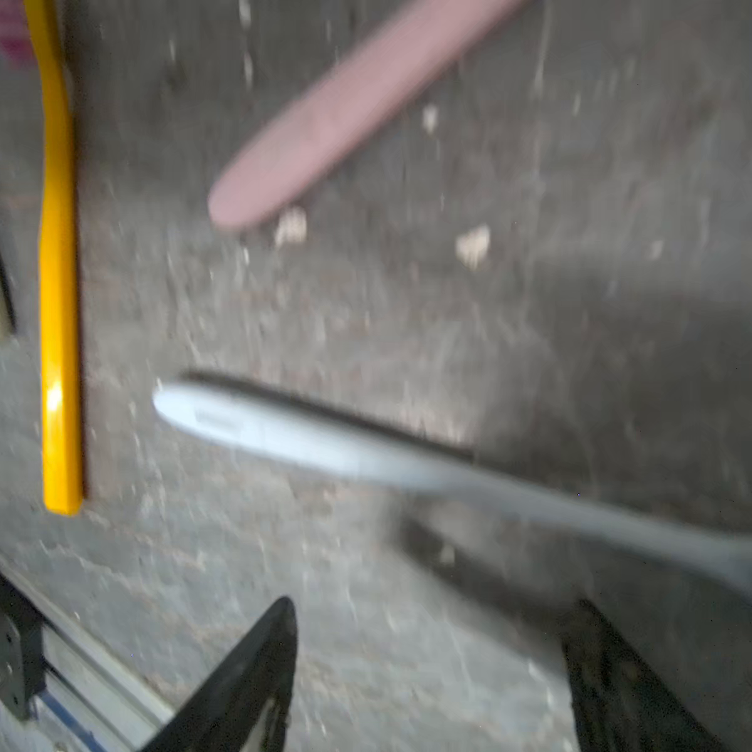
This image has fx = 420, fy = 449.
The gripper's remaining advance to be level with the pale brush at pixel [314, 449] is 34 mm.
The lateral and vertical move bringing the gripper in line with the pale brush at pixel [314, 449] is 36 mm left and 18 mm up.
